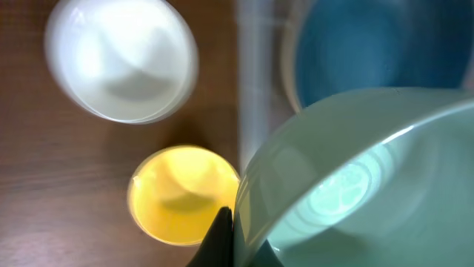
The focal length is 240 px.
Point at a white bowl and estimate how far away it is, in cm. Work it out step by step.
Pixel: (121, 45)
Edges: (48, 61), (197, 61)
Size in pixels = 197 − 48 = 149 px
Physical size ≈ 15.2 cm
Depth = focal length × physical size / size in pixels = 240 × 15.2 / 149 = 24.5 cm
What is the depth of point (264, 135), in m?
0.311
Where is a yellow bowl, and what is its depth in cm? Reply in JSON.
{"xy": [185, 180], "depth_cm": 30.6}
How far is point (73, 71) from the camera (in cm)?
24.4
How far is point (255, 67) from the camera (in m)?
0.287
